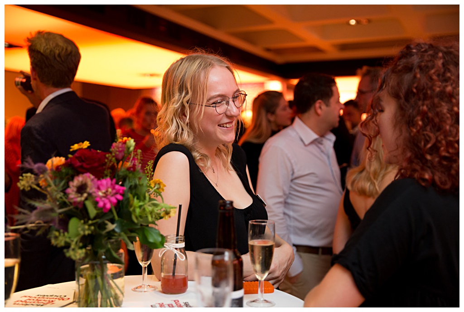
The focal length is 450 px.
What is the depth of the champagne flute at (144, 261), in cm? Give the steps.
Opposite edges: (138, 240), (136, 292)
True span ≈ 15.7 cm
Span in the image = sqrt((138 - 136)^2 + (292 - 240)^2) = 52 px
Distance = focal length * true span / span in the image = 450 * 15.7 / 52 = 135.9 cm
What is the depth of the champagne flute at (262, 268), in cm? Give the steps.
Opposite edges: (261, 220), (260, 307)
True span ≈ 24.0 cm
Span in the image = sqrt((261 - 260)^2 + (307 - 220)^2) = 87 px
Distance = focal length * true span / span in the image = 450 * 24.0 / 87 = 124.1 cm
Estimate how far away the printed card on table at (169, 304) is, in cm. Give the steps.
Opposite edges: (150, 306), (193, 306)
True span ≈ 11.9 cm
Span in the image = 193 - 150 = 43 px
Distance = focal length * true span / span in the image = 450 * 11.9 / 43 = 124.5 cm
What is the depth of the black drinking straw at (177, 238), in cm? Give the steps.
Opposite edges: (180, 204), (173, 276)
True span ≈ 20.7 cm
Span in the image = sqrt((180 - 173)^2 + (276 - 204)^2) = 72 px
Distance = focal length * true span / span in the image = 450 * 20.7 / 72 = 129.4 cm
